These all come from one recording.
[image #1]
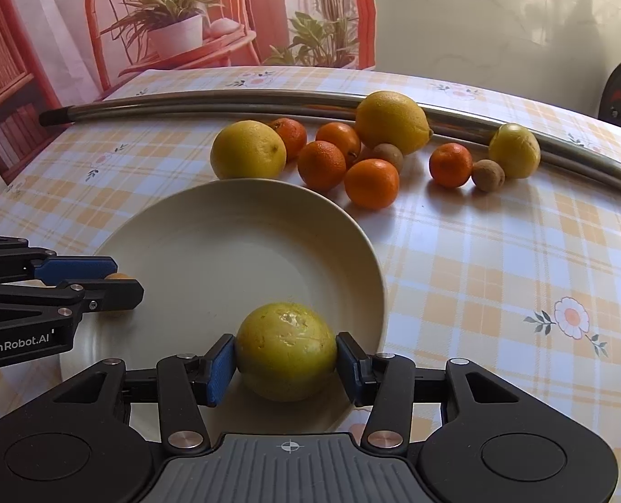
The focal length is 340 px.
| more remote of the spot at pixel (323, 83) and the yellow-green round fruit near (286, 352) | the spot at pixel (323, 83) |
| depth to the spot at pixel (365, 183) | 22.5 centimetres |
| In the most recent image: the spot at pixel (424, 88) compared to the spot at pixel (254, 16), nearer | the spot at pixel (424, 88) |
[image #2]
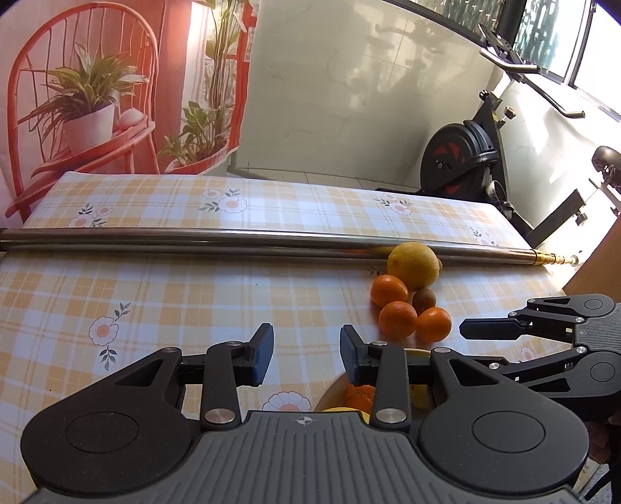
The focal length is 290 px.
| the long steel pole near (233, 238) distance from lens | 29.2 centimetres |
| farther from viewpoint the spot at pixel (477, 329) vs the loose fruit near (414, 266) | the loose fruit near (414, 266) |
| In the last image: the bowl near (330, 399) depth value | 19.3 centimetres |
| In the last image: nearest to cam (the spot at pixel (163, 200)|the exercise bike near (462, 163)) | the spot at pixel (163, 200) |
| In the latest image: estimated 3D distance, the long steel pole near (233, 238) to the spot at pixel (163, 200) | 14.6 centimetres |
